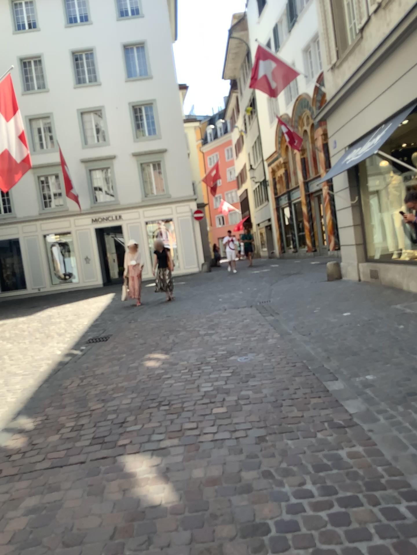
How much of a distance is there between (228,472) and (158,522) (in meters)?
0.52

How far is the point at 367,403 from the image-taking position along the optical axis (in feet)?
11.0

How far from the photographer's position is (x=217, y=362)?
4.88 metres

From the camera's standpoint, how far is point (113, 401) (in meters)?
4.03

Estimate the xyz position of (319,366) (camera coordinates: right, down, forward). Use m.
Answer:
(1.05, 0.86, 4.40)

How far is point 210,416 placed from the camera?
3385mm

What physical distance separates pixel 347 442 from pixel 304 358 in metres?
2.00

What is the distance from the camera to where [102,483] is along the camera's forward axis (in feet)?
8.47

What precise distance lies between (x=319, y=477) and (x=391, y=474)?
363 millimetres

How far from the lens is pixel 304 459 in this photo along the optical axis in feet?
8.52

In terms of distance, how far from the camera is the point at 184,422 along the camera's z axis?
331cm

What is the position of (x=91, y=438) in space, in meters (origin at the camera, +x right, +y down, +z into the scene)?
(-0.84, 1.16, 3.29)

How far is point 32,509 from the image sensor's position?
2.42m

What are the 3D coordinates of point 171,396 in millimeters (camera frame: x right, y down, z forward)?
(-321, 1029, 3920)

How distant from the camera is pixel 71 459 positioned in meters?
2.98
